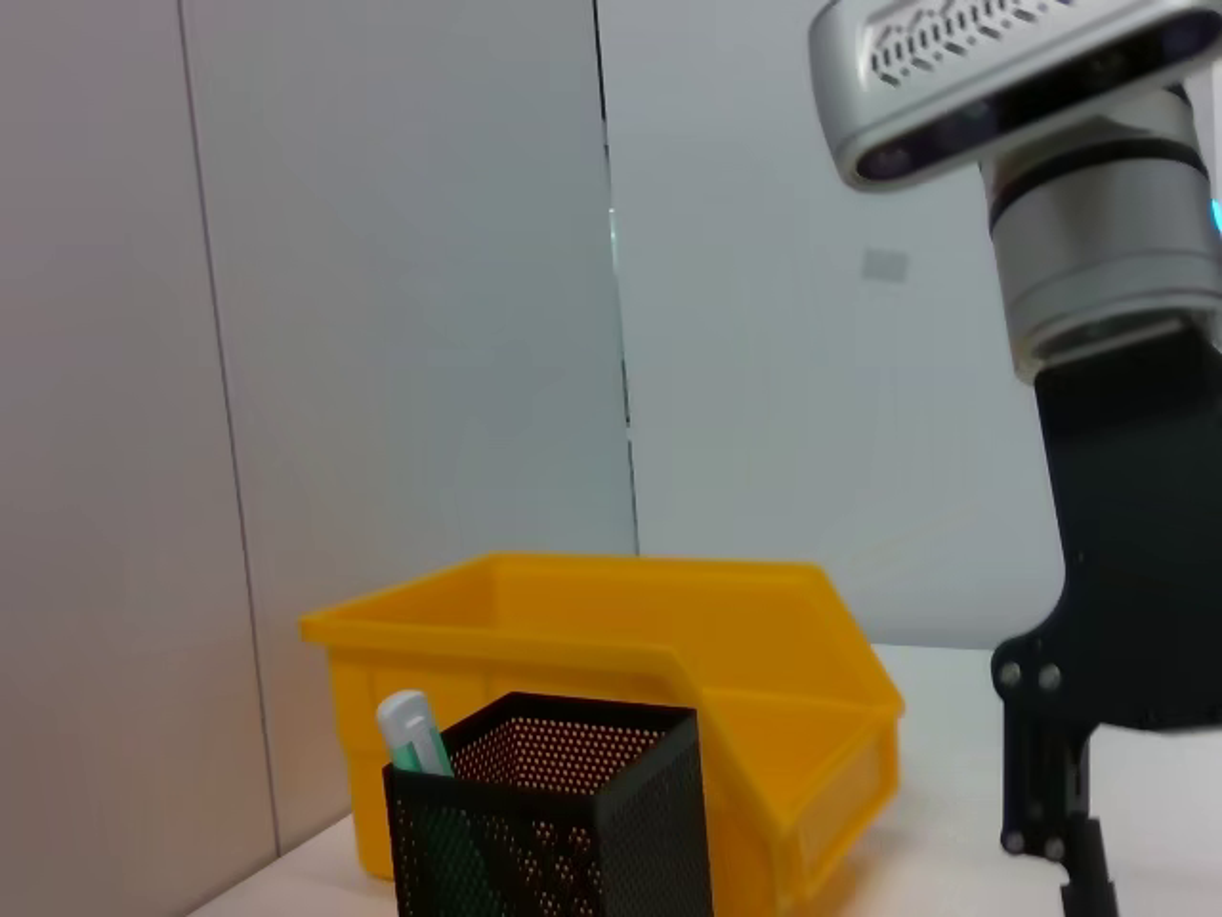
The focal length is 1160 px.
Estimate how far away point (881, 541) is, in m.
0.833
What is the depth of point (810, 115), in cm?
81.5
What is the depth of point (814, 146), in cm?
81.6
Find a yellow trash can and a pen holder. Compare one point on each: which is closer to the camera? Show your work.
Yellow trash can: at (753, 644), depth ~ 53.2 cm
Pen holder: at (569, 810), depth ~ 31.4 cm
Depths: 31.4 < 53.2
Closer: pen holder
